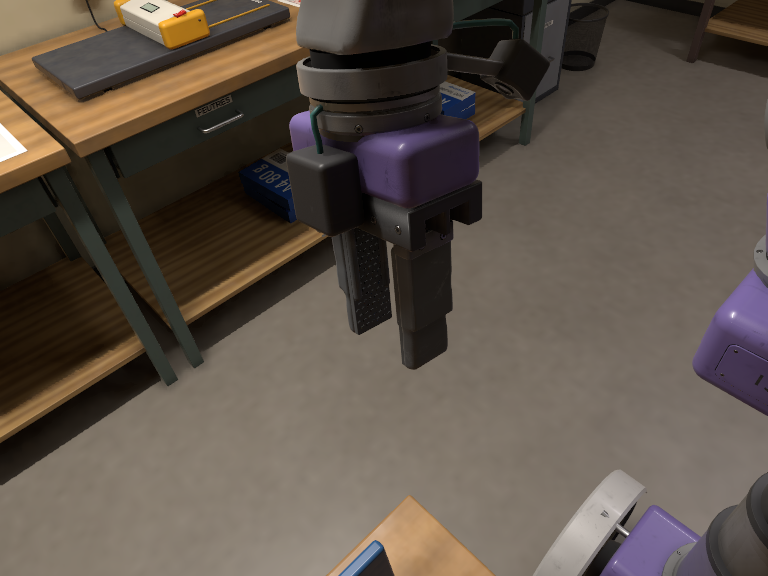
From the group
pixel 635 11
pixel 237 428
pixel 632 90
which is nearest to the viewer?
pixel 237 428

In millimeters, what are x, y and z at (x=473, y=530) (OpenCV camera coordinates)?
(232, 628, 1479)

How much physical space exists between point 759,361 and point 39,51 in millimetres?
1944

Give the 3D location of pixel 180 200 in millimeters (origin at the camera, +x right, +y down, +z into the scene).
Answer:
(-818, -352, 2296)

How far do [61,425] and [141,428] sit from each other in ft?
0.87

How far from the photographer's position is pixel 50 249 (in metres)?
2.07

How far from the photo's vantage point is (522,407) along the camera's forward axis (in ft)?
5.67

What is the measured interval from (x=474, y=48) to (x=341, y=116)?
2.90 metres

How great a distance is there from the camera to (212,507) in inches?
61.95

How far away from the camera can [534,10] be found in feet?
7.62

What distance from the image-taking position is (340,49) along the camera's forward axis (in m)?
0.23

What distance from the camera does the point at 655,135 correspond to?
2.73m

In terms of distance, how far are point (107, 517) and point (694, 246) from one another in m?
2.18

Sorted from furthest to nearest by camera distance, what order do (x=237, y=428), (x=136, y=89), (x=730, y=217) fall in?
(x=730, y=217), (x=237, y=428), (x=136, y=89)

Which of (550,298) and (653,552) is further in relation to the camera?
(550,298)

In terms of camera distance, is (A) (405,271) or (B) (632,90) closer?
(A) (405,271)

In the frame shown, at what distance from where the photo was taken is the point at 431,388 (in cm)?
179.9

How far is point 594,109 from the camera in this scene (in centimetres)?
294.0

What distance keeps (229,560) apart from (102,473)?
0.50m

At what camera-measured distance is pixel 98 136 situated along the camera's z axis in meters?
1.31

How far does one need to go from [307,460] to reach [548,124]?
6.819ft

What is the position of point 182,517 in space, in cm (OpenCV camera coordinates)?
(-55.0, 62.7, 155.9)

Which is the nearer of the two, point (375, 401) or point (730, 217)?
point (375, 401)
